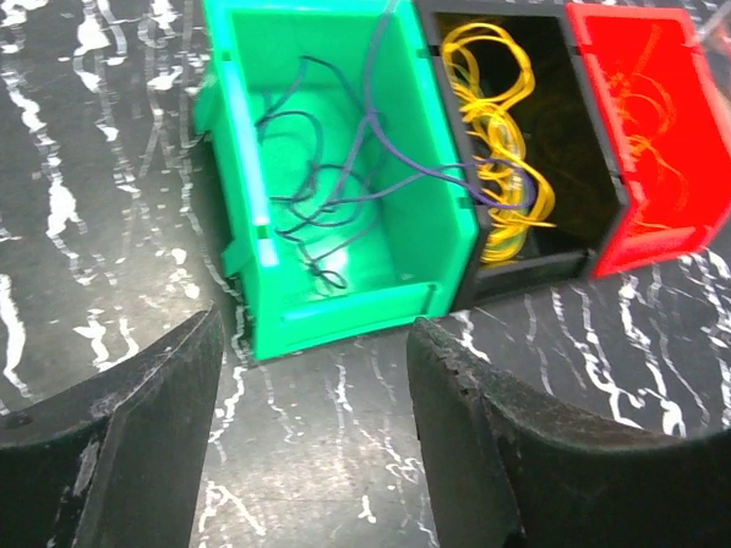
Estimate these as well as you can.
With the gripper as reference, the green bin at x=336, y=305 sits to the right.
To be level with the black bin at x=573, y=132, the gripper must still advance 20.7 cm.
Centering the tool tip on the red bin at x=691, y=121 calls for a sideways translation of 28.1 cm right.
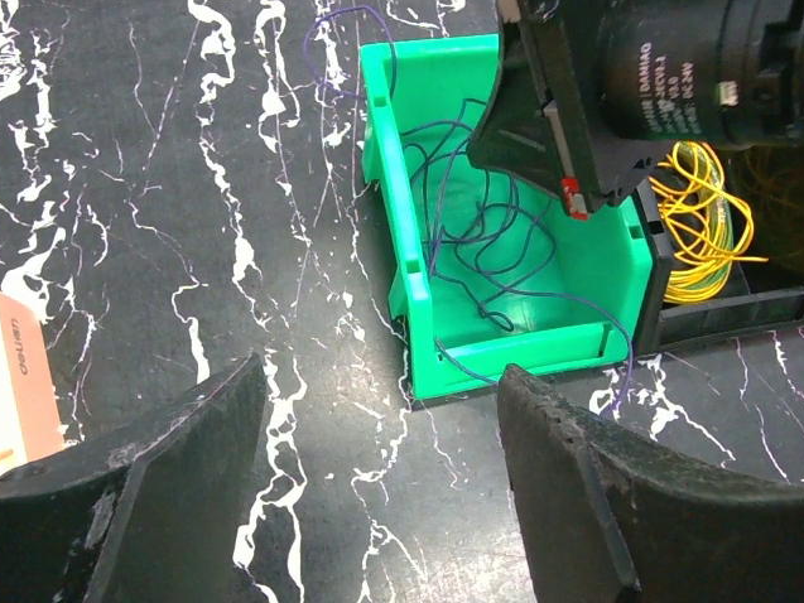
With the gripper as reference, the black cylindrical motor housing at x=680, y=73 sits to the right.
To be level with the black cylindrical motor housing at x=680, y=73, the gripper must still advance 7.0 cm.
